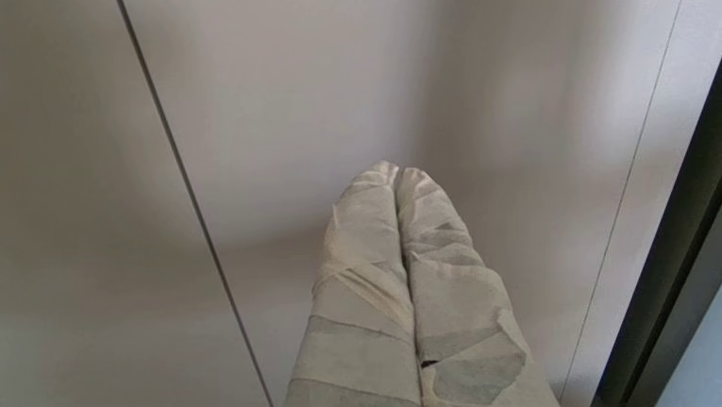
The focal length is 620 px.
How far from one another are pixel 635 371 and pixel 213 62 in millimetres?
862

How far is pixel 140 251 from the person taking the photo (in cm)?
57.6

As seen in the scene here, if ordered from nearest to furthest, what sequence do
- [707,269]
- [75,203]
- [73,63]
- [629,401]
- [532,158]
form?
1. [73,63]
2. [75,203]
3. [532,158]
4. [707,269]
5. [629,401]

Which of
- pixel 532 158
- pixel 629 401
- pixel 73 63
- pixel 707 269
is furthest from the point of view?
pixel 629 401

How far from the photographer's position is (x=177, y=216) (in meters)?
0.559

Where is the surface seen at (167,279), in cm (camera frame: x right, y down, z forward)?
(-19.6, 7.6, 61.1)

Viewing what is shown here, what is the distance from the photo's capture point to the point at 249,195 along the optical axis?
565 mm

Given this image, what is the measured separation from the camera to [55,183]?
0.499 metres

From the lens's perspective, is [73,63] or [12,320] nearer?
[73,63]

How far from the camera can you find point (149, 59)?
45.0cm

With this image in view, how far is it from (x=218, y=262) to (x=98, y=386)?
24.0 cm

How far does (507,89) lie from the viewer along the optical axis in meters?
0.565

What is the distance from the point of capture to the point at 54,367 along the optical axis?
0.658 meters

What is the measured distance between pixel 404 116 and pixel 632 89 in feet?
0.770

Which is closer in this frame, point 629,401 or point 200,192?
point 200,192

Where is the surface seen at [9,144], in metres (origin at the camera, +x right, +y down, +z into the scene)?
(-0.271, -0.046, 0.464)

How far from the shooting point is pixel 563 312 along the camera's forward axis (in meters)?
0.868

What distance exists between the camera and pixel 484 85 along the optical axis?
1.816 ft

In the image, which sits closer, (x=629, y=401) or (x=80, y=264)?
(x=80, y=264)

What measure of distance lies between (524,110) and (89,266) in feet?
1.432

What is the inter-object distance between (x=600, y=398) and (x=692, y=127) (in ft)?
2.207

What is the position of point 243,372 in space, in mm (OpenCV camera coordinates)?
(-148, 212, 763)

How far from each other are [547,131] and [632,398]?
0.649m
